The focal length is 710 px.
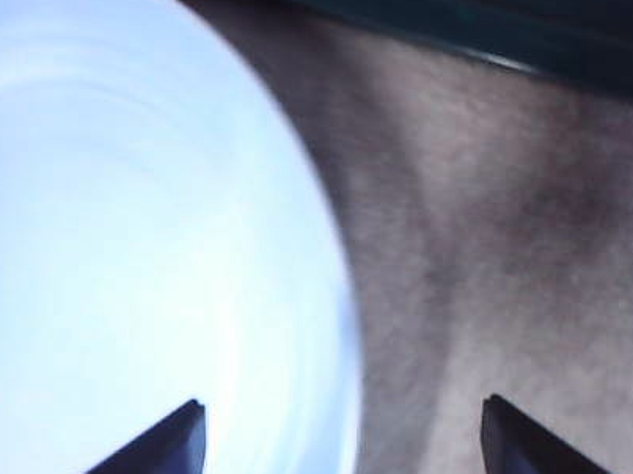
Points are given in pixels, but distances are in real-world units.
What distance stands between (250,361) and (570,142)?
9.2 cm

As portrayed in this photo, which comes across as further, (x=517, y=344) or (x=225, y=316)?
(x=225, y=316)

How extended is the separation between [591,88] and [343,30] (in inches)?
2.31

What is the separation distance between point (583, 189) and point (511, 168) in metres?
0.016

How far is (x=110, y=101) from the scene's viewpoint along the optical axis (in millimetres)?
190

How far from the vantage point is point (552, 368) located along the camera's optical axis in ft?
0.498

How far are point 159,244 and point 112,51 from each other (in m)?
0.050

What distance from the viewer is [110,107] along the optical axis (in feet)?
0.623

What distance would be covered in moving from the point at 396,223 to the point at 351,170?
0.017 metres

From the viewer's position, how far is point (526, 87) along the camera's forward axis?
152mm

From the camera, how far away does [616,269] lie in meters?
0.146

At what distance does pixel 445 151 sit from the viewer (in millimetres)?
160

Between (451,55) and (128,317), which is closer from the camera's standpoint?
(451,55)

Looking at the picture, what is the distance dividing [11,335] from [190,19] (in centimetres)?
10.6

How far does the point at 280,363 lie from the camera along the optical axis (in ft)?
0.575

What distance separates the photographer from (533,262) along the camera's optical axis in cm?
15.3

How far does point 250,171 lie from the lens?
175mm

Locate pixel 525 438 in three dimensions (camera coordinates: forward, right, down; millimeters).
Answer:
(101, 30, 29)

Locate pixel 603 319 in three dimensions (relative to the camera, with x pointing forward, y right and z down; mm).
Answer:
(147, 61, 17)

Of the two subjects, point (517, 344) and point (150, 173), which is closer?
point (517, 344)

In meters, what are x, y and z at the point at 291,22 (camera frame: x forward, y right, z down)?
(0.174, -0.006, -0.052)
